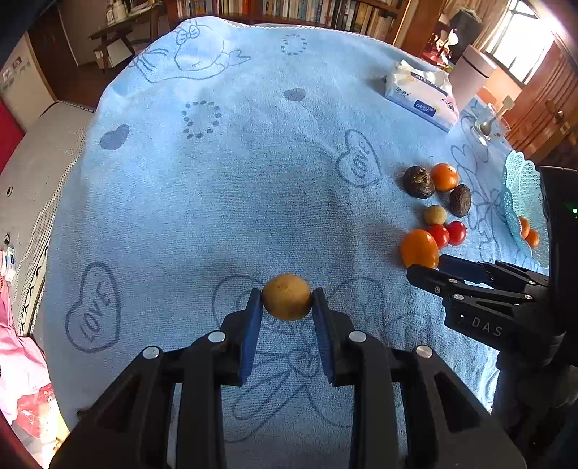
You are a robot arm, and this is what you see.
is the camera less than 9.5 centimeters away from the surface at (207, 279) No
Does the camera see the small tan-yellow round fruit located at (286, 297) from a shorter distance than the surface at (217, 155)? Yes
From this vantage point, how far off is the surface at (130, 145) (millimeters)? 165
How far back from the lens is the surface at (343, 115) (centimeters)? 24.2
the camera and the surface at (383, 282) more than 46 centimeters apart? No
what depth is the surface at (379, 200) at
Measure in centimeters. 21.3
